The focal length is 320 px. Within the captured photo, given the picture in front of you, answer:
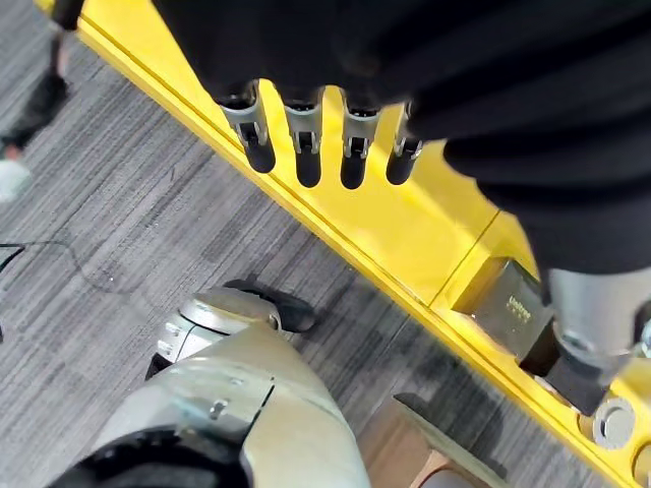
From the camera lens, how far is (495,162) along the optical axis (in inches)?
2.44

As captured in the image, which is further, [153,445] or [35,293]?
[35,293]

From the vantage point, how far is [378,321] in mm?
711

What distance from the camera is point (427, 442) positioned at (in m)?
0.508

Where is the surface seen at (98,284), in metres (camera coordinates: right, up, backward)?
(-0.465, -0.042, -0.635)

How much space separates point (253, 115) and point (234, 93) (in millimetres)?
25

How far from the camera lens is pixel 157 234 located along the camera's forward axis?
2.113 feet

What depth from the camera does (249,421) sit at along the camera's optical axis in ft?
0.608

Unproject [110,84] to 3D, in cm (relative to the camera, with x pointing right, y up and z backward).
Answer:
(-44.1, 35.6, -63.2)

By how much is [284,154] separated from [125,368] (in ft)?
1.884

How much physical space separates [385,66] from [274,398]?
0.199 meters

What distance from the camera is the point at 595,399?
0.325 m

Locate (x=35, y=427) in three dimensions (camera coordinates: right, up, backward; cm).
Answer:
(-58.7, -32.5, -62.2)

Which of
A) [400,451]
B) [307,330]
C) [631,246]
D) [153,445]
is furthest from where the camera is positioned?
[307,330]

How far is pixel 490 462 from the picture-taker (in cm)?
75.4

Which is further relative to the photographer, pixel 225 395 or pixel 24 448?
pixel 24 448

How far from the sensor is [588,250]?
0.065m

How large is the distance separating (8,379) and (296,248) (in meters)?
0.618

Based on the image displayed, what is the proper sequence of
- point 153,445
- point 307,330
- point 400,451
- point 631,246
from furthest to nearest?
1. point 307,330
2. point 400,451
3. point 153,445
4. point 631,246

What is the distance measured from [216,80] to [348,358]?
67.7cm

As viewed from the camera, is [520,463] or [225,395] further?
[520,463]

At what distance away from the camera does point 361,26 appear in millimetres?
54

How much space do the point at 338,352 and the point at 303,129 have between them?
613mm
